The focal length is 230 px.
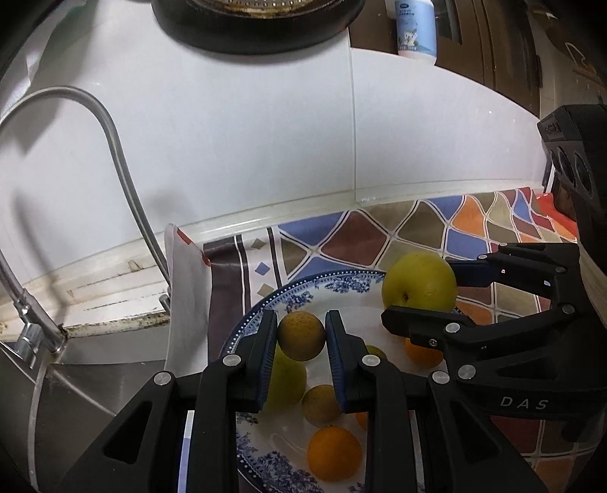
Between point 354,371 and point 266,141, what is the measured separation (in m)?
0.233

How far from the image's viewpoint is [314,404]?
4.97 inches

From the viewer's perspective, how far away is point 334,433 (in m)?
0.106

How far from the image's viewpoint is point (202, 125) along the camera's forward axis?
0.198 meters

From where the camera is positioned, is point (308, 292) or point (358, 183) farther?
point (358, 183)

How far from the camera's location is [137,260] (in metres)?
0.252

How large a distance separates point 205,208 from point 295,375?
20.6 centimetres

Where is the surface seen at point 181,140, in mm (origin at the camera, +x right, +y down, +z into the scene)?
(-125, -123, 201)

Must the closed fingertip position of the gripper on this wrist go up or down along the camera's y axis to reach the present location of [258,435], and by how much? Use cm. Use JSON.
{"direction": "down", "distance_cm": 8.3}

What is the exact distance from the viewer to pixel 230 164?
232 millimetres

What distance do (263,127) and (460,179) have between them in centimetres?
33.3

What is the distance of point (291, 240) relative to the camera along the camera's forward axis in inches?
10.56

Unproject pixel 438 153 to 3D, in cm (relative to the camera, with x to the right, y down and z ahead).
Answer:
(20.8, -15.8, 28.2)

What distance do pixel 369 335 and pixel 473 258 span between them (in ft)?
0.651

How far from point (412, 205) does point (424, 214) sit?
0.025 metres

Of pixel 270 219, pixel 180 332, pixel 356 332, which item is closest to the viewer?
pixel 180 332

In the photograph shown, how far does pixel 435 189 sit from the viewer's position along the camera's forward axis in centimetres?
31.5

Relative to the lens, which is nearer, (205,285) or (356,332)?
(356,332)

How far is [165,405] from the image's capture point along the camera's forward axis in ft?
0.168

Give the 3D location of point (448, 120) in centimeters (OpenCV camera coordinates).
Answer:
(22.0, -20.5, 25.1)

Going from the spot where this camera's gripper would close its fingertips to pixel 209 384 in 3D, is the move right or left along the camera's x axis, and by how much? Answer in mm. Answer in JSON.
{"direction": "left", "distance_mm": 29}

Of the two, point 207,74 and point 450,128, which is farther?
point 450,128

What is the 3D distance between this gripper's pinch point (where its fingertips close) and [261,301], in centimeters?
9.1

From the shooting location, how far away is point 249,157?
23.4cm

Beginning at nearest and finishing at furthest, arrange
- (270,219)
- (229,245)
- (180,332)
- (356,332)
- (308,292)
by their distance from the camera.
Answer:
(180,332) < (356,332) < (308,292) < (229,245) < (270,219)

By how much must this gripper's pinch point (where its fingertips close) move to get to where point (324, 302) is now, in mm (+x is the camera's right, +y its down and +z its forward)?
(23, 7, 85)
